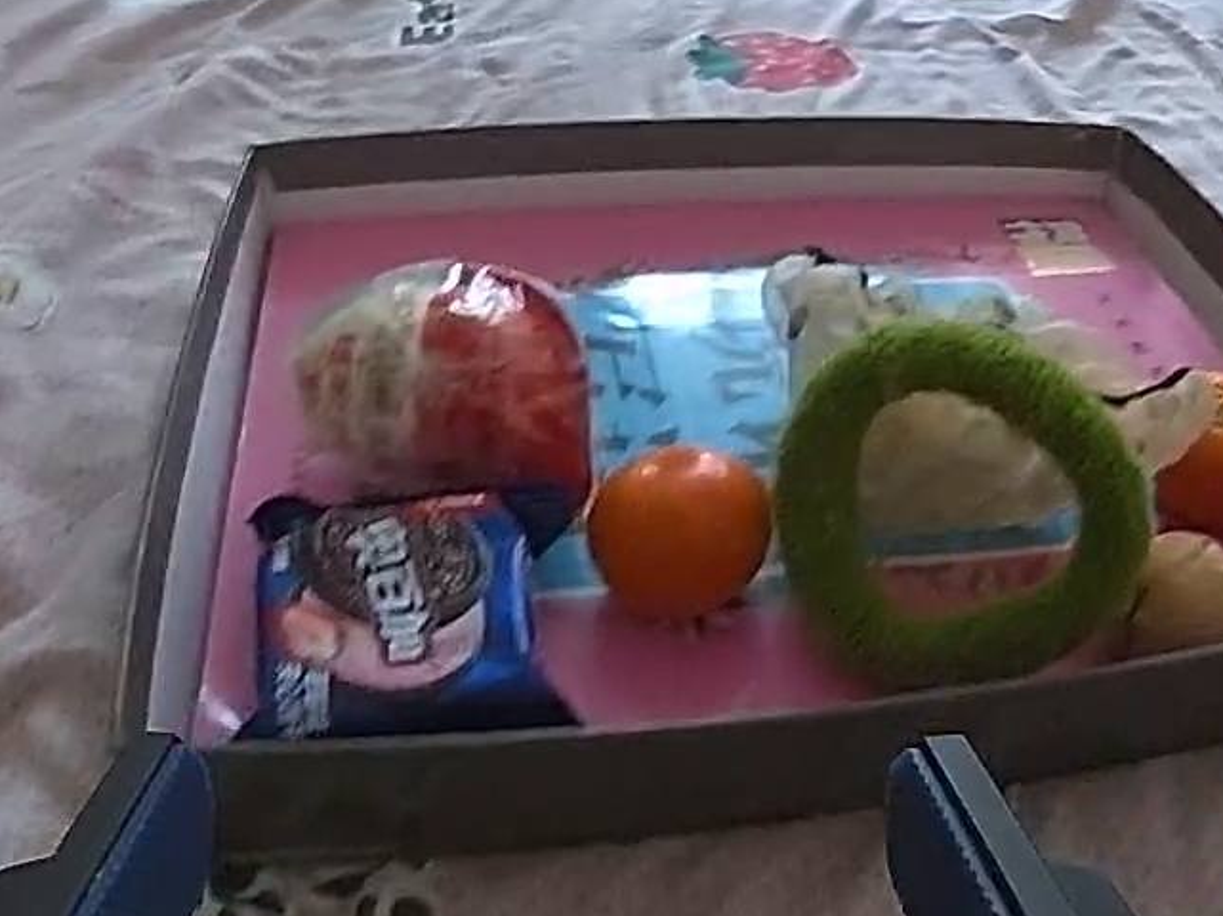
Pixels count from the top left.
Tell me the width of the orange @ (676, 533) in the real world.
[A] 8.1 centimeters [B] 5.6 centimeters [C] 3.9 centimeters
C
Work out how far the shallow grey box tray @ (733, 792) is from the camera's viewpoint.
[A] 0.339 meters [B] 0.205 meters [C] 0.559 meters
B
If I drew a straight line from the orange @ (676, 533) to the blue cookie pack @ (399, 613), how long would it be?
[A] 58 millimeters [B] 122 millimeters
A
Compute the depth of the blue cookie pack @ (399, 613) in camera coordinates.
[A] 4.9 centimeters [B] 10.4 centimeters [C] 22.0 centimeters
C
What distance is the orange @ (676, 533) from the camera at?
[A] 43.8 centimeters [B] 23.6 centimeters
B
